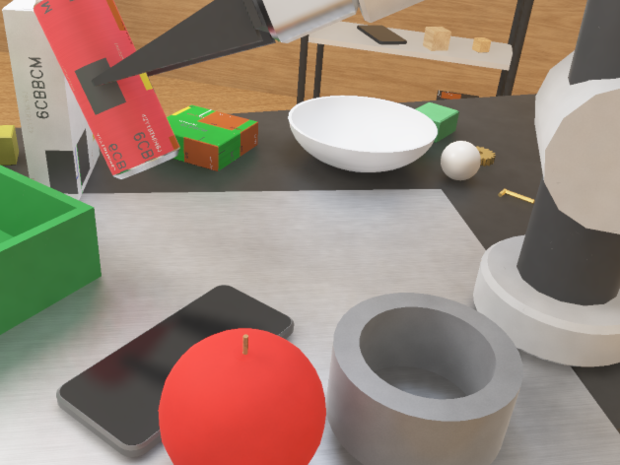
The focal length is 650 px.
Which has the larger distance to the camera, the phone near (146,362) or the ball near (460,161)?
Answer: the ball
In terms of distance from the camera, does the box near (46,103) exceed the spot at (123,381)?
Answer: yes
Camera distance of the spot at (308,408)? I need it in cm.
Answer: 30.3 cm
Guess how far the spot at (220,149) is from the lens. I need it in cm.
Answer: 63.2 cm
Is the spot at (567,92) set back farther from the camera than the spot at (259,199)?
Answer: no
